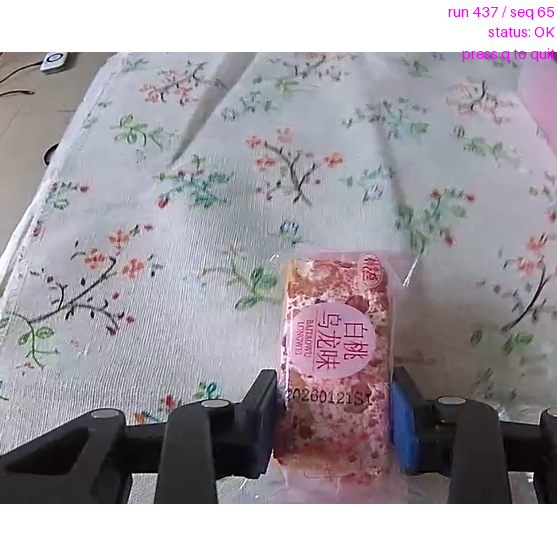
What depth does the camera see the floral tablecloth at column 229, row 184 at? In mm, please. ~242 millimetres
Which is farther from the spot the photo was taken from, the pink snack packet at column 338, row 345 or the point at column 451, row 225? the point at column 451, row 225
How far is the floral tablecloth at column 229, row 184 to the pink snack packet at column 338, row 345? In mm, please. ~129 millimetres
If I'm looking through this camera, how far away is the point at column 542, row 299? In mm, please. ~199 millimetres
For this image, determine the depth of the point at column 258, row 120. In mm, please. ~277 millimetres
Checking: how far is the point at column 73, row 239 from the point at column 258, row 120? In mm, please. ~124 millimetres
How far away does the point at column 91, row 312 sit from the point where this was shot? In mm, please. ~195 millimetres
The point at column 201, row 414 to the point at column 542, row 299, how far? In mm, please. ~166 millimetres
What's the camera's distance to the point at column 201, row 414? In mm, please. ~100 millimetres
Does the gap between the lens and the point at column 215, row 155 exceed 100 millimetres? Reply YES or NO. YES
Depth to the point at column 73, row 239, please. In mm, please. ~218 millimetres
